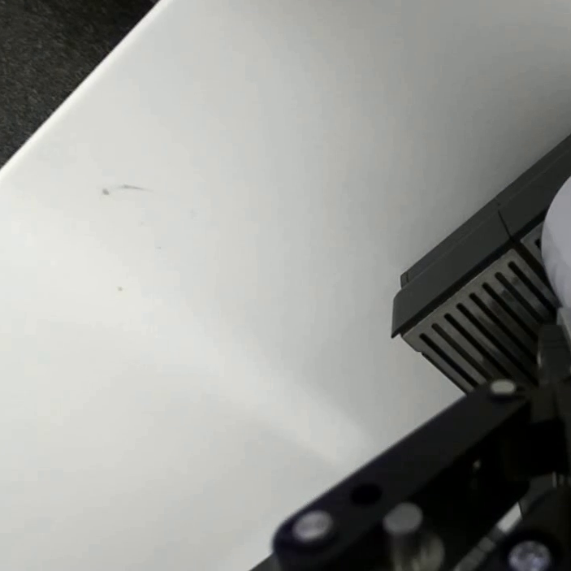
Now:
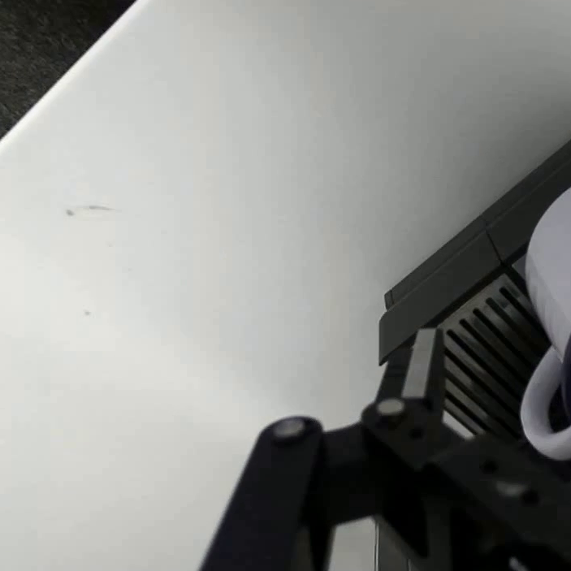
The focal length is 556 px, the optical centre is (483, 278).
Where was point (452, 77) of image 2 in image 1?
[467, 62]
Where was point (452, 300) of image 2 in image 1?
[462, 275]
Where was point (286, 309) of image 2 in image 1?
[306, 288]
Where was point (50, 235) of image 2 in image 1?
[87, 214]
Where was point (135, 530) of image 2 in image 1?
[161, 503]
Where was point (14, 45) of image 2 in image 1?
[62, 53]
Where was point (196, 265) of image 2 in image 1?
[222, 244]
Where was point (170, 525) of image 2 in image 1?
[194, 499]
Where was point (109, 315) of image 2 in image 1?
[140, 291]
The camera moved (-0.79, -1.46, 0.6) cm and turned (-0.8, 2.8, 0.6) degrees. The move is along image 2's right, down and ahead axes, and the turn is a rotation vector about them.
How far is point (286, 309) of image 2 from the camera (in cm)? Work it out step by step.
In image 1: (306, 288)
Lens distortion: small
With the camera's turn undone = (306, 288) rotated by (0.8, -2.8, -0.6) degrees = (276, 282)
Shift in y = 282 − 309 = -27 px
Pixels from centre = 282 − 278 = 4 px
Depth = (focal length × move down − pixels from centre × move ahead) / shift = (556 × (-1.46) − 4 × 0.6) / (-27) = (-811.76 − 2.4) / (-27) = -814.16 / (-27) = 30.2 cm
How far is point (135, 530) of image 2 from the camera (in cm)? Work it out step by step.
In image 1: (161, 503)
Lens distortion: small
With the camera's turn undone = (161, 503) rotated by (0.8, -2.8, -0.6) degrees = (128, 504)
Shift in y = 504 − 530 = -26 px
Pixels from centre = 504 − 278 = 226 px
Depth = (focal length × move down − pixels from centre × move ahead) / shift = (556 × (-1.46) − 226 × 0.6) / (-26) = (-811.76 − 135.6) / (-26) = -947.36 / (-26) = 36.4 cm
